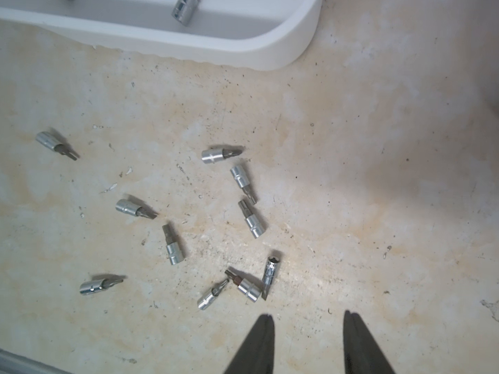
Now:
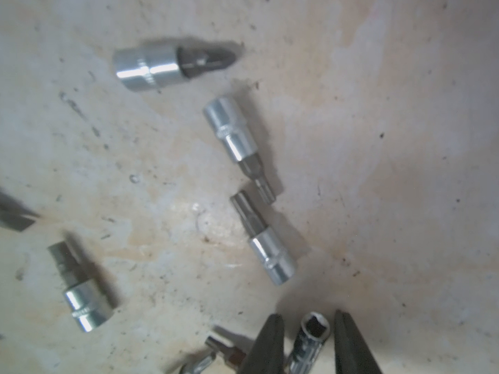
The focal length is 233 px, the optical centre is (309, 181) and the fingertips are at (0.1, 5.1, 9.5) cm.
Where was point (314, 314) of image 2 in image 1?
[274, 257]
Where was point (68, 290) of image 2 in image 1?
[168, 245]
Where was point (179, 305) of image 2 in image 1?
[213, 255]
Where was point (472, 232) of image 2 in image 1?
[337, 215]
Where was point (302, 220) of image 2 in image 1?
[268, 212]
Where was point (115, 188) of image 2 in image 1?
[192, 200]
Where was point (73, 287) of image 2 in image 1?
[170, 244]
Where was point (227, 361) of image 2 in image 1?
[234, 284]
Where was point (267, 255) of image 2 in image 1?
[252, 225]
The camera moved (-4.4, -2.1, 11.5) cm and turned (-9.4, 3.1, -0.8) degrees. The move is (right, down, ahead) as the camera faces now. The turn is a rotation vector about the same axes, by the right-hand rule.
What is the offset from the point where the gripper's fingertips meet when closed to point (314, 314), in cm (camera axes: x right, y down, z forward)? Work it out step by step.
Match in image 1: (274, 257)
Lens distortion: small
With the camera's turn undone = (274, 257) rotated by (9.4, -3.1, 0.8) degrees = (262, 216)
Disparity in y = 216 - 314 = -98 px
Pixels from centre = 216 - 181 = 35 px
Depth = (focal length * move down - pixels from centre * move ahead) / disparity = (233 * (-2.1) - 35 * 11.5) / (-98) = (-489.3 - 402.5) / (-98) = -891.8 / (-98) = 9.1 cm
Right of the camera: about 0.2 cm
Down from the camera: about 4.8 cm
From the fingertips = (right, down, depth) - fingertips = (0.2, 4.8, 9.1) - (0.1, 5.1, 9.5) = (0.1, -0.3, -0.4) cm
Between the fingers? yes
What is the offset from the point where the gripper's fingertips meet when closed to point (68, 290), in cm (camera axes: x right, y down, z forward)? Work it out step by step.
Match in image 1: (168, 245)
Lens distortion: small
With the camera's turn undone = (168, 245) rotated by (9.4, -3.1, 0.8) degrees = (154, 205)
Disparity in x = 154 - 68 = 86 px
Pixels from centre = 154 - 309 = -155 px
Depth = (focal length * move right - pixels from centre * move ahead) / disparity = (233 * (-4.4) - (-155) * 11.5) / 86 = (-1025.2 - (-1782.5)) / 86 = 757.3 / 86 = 8.8 cm
Right of the camera: about -9.2 cm
Down from the camera: about 3.8 cm
From the fingertips = (right, down, depth) - fingertips = (-9.2, 3.8, 8.8) - (0.1, 5.1, 9.5) = (-9.3, -1.3, -0.7) cm
Between the fingers? no
